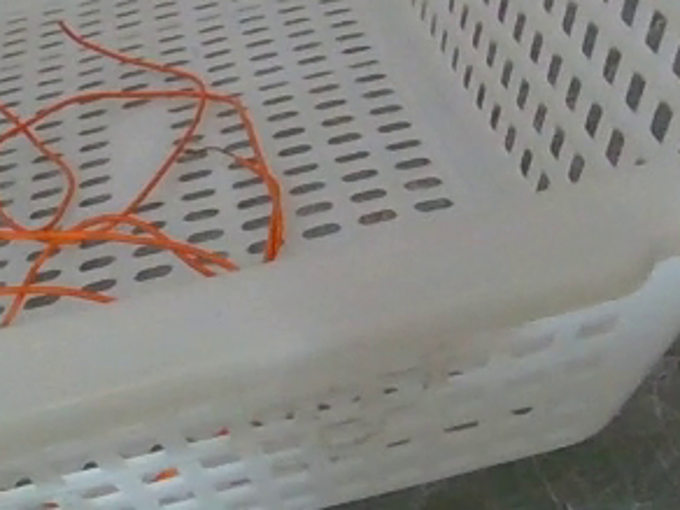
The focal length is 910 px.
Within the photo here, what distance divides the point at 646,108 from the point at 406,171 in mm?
91

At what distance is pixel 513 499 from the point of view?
0.658ft

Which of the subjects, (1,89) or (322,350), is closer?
(322,350)

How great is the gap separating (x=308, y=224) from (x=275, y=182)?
2.0 centimetres

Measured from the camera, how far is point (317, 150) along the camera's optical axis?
10.94 inches

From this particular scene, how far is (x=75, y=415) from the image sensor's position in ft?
0.319

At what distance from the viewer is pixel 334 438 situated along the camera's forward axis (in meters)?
0.156

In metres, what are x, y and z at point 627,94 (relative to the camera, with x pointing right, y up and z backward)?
(0.059, 0.034, -0.193)

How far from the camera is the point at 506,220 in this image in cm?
10.7

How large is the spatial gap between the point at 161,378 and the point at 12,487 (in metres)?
0.058

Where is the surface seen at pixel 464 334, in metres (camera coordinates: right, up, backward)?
(0.013, -0.008, -0.102)

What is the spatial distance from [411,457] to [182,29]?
8.60 inches

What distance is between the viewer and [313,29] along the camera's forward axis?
1.080ft

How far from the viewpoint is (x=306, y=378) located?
0.101 metres

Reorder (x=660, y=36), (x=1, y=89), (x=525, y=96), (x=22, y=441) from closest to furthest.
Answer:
(x=22, y=441) < (x=660, y=36) < (x=525, y=96) < (x=1, y=89)

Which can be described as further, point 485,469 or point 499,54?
point 499,54

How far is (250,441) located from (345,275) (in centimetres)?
5.4

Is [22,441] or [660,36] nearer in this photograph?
[22,441]

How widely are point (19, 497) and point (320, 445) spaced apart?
49 millimetres

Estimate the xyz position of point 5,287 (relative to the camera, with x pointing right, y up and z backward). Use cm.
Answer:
(-9.3, -0.9, -24.8)

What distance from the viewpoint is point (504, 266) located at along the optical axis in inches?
4.01

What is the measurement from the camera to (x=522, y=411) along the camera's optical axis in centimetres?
17.2

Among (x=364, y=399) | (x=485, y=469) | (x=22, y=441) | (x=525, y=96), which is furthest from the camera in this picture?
(x=525, y=96)
